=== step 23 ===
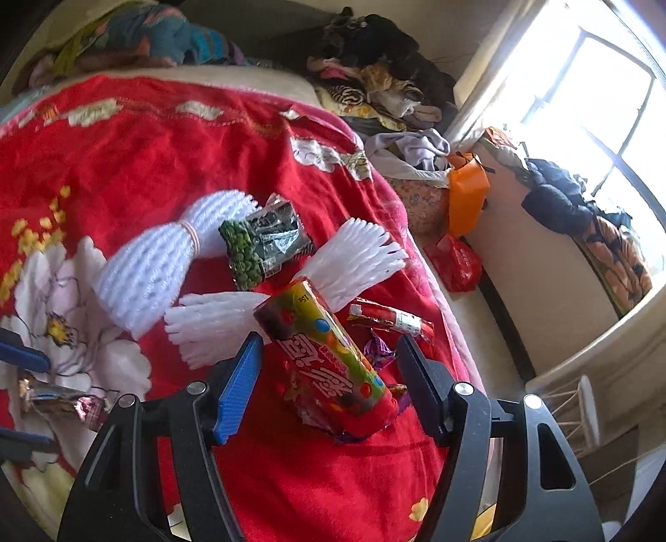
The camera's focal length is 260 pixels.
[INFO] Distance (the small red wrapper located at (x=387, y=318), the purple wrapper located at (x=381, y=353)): 39 mm.
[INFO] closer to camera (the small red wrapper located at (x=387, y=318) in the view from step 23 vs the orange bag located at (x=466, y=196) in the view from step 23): The small red wrapper.
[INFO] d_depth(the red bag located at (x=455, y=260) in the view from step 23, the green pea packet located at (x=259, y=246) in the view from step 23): 1073 mm.
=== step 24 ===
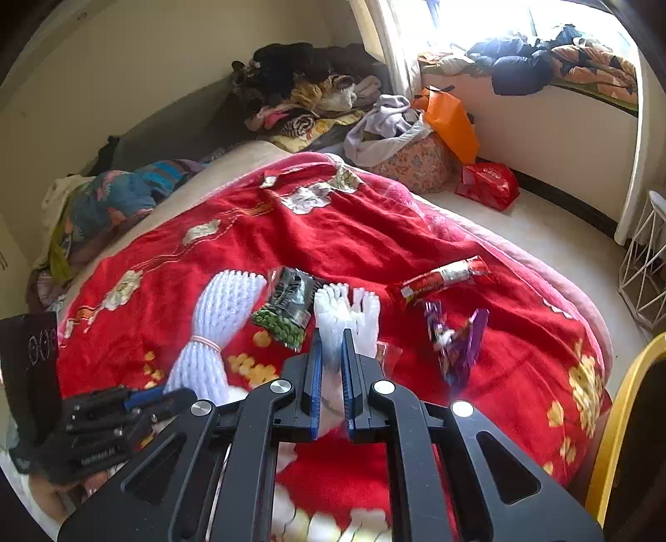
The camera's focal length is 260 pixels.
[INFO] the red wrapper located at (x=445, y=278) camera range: 204 mm.
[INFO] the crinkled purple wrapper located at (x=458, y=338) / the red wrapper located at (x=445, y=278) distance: 59 mm.
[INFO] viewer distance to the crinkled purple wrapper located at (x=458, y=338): 165 mm.
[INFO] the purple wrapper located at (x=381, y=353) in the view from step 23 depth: 150 mm.
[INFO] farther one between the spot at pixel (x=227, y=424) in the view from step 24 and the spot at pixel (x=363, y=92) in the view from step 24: The spot at pixel (x=363, y=92) in the view from step 24.
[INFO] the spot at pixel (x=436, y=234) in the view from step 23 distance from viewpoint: 1394 mm.
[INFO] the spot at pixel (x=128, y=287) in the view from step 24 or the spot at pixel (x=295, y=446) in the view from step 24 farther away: The spot at pixel (x=128, y=287) in the view from step 24.
